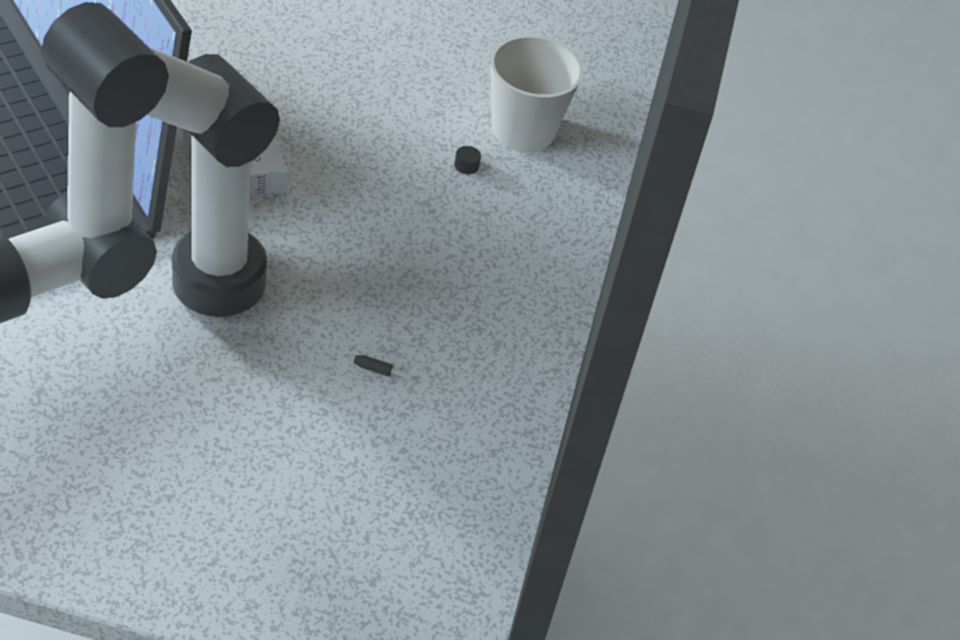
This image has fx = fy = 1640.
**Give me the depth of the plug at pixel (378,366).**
4 ft

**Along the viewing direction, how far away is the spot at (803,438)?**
8 ft

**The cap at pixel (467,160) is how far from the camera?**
5 ft

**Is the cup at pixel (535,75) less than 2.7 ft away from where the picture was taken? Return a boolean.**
false

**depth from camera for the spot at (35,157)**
4 ft

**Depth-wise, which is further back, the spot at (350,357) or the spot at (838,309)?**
the spot at (838,309)

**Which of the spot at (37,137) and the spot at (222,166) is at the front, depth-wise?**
the spot at (222,166)

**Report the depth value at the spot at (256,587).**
4 ft

